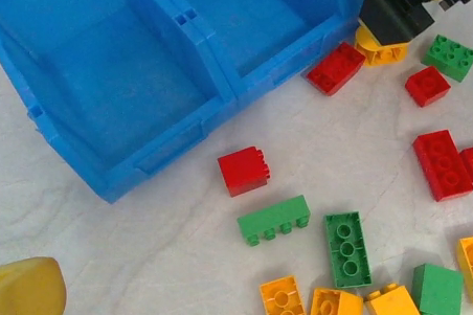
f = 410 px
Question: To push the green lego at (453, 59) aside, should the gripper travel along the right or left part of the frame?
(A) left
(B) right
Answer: B

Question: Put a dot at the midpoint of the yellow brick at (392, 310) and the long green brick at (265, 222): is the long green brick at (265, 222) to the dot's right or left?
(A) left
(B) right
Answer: A

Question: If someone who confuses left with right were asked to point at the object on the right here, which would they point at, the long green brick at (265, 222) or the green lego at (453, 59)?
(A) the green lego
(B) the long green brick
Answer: B

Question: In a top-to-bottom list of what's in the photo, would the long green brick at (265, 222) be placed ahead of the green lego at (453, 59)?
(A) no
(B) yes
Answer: A

